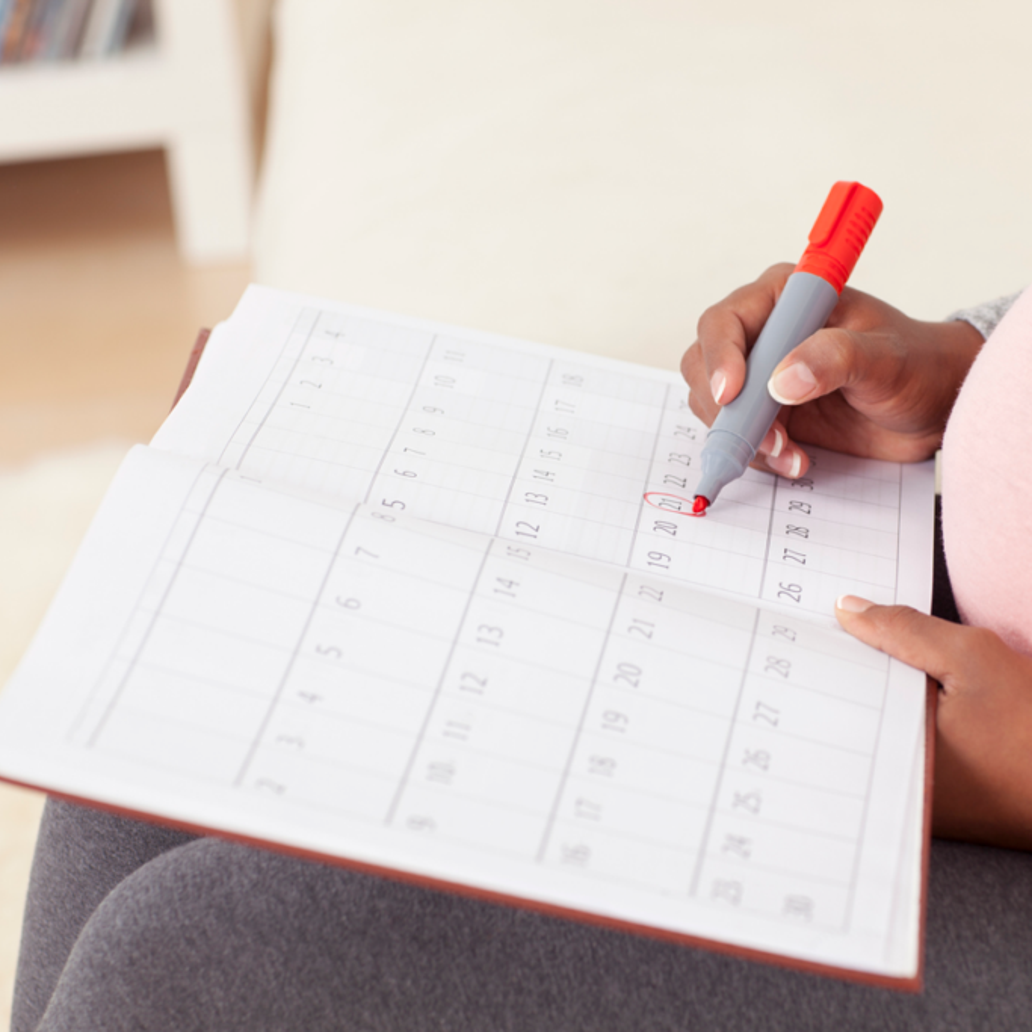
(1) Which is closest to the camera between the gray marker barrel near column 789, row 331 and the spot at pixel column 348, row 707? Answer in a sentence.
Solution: The gray marker barrel near column 789, row 331 and the spot at pixel column 348, row 707 differ in depth, and the closer of them is the spot at pixel column 348, row 707.
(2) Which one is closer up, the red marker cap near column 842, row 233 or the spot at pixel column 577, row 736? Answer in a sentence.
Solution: In this photo, of the red marker cap near column 842, row 233 and the spot at pixel column 577, row 736, the one closer to the camera is the spot at pixel column 577, row 736.
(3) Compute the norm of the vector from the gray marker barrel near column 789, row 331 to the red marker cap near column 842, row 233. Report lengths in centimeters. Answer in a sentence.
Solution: In the real scene, the gray marker barrel near column 789, row 331 and the red marker cap near column 842, row 233 are separated by 4.2 cm, point to point.
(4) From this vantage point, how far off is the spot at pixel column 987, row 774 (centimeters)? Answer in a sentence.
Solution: From the lens, the spot at pixel column 987, row 774 is about 55.5 cm away.
